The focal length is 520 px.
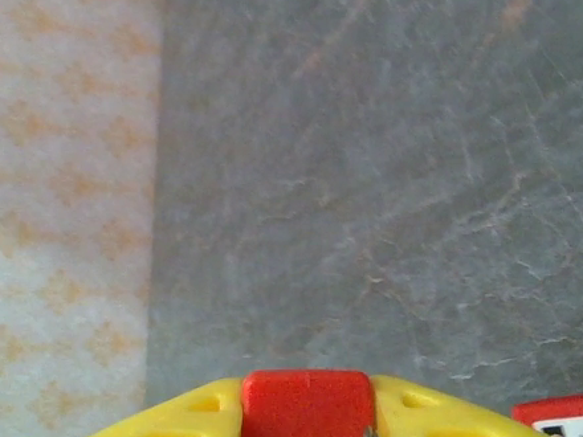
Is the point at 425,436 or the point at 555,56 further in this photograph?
the point at 555,56

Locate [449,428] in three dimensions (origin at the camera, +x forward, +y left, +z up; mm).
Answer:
(71, -22, -29)

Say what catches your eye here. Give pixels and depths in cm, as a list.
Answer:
- red padlock [308,419]: 7.8 cm

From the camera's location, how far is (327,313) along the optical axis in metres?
0.317

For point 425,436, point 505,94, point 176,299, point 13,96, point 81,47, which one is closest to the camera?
point 425,436

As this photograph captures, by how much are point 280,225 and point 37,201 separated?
1.432 feet

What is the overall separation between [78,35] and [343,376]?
754mm

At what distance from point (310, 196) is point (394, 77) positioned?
0.327 feet

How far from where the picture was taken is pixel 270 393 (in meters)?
0.079

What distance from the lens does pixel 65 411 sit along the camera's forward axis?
674 millimetres

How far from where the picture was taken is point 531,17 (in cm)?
20.4

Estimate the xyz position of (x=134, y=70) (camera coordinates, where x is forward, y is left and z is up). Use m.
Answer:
(0.749, 0.225, 0.212)

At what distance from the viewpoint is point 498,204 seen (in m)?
0.214

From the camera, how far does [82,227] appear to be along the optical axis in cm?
70.1

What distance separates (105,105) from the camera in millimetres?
726

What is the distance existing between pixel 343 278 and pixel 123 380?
1.686 feet

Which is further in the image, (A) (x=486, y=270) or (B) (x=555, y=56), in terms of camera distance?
(A) (x=486, y=270)

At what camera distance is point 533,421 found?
0.566 ft
